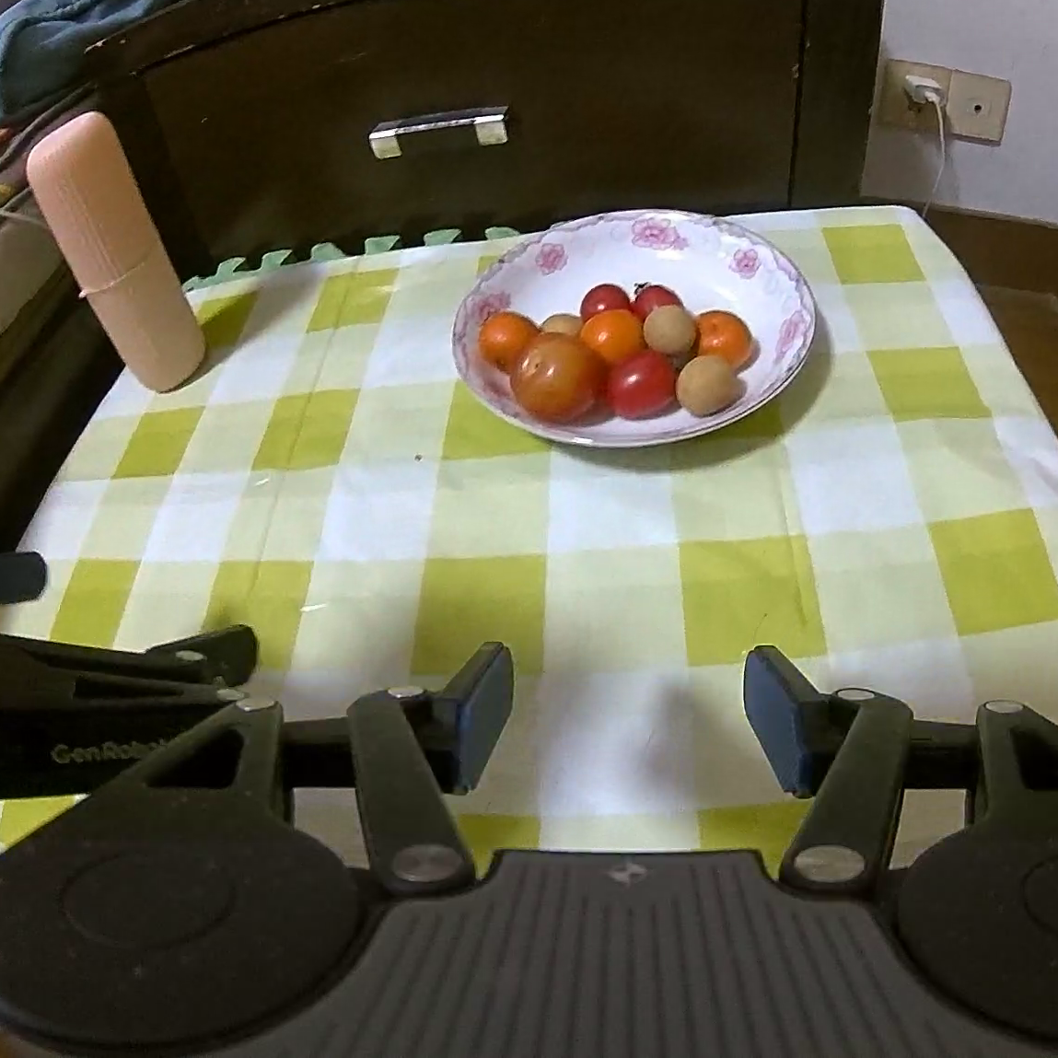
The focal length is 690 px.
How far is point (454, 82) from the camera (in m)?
0.36
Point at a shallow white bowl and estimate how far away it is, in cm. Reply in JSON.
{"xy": [520, 281], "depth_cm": 37.4}
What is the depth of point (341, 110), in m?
0.37
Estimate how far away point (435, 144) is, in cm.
38.0
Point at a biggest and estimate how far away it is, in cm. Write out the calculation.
Pixel: (555, 376)
Edge pixels: (535, 419), (582, 343)
Size in pixels = sqrt((582 - 535)^2 + (419 - 343)^2) = 89 px
True size: about 4.0 cm
Distance from the camera = focal length * true size / size in pixels = 690 * 4.0 / 89 = 31.0 cm
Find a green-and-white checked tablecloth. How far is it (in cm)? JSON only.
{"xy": [583, 560], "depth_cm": 29.1}
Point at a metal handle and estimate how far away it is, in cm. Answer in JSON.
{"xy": [484, 128], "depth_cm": 37.2}
